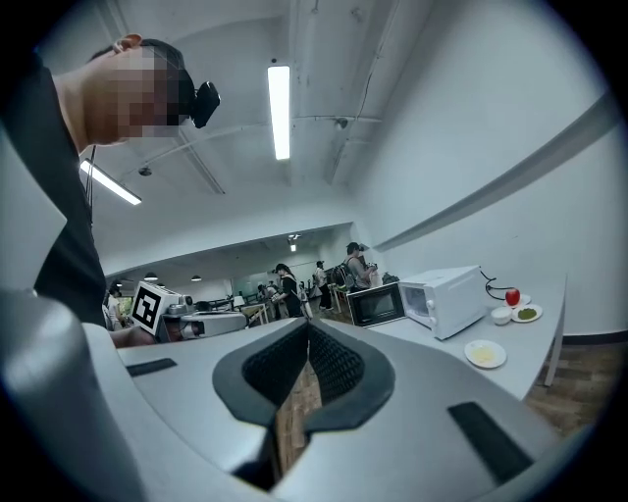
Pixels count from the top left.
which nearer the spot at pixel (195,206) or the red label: Red label not found
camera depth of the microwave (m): 0.48
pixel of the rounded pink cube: Not in this picture
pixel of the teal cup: Not in the image
